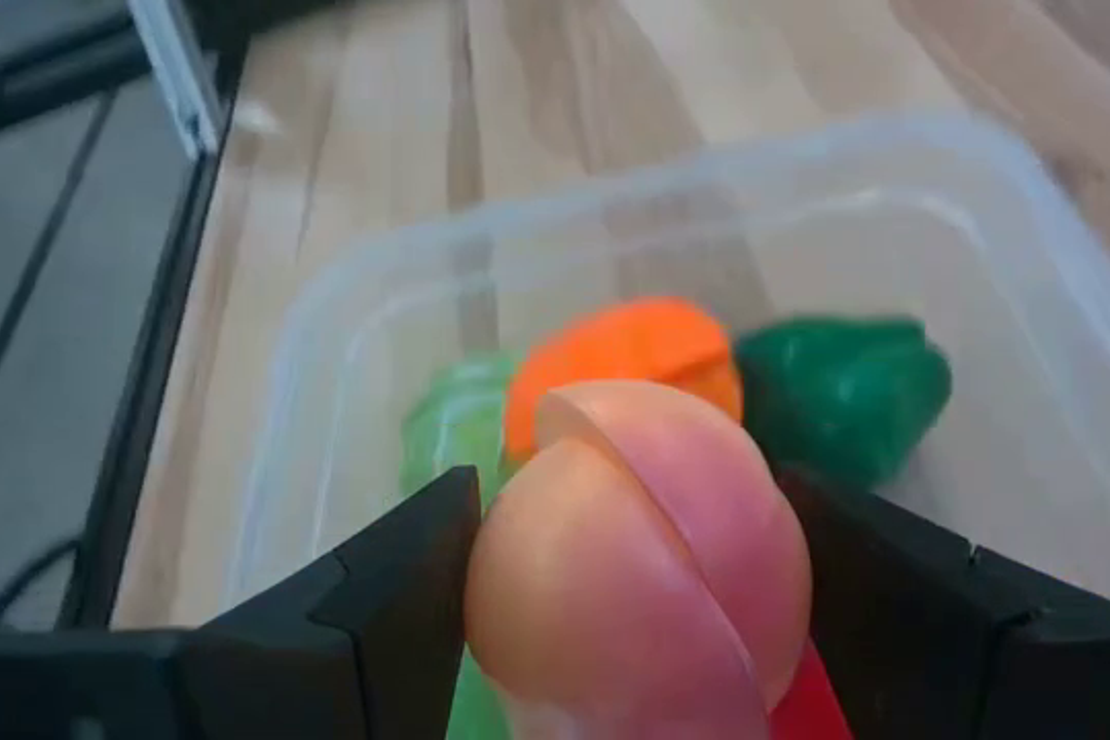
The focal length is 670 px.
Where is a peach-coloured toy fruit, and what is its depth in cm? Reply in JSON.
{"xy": [638, 574], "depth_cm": 7.3}
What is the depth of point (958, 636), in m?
0.06
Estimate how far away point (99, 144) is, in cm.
40.0
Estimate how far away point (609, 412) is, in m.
0.08
